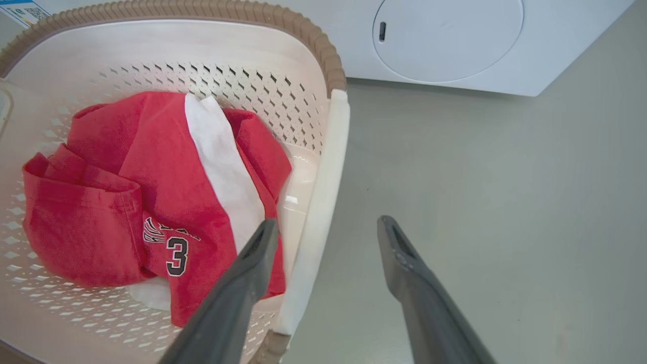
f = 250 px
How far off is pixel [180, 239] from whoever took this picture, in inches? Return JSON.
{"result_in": 7.4}
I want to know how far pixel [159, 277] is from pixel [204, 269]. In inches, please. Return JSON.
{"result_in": 2.2}
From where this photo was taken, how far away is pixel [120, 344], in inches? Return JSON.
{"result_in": 7.3}
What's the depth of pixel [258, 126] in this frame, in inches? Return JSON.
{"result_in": 8.2}
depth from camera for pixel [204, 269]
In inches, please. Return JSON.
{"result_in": 7.6}
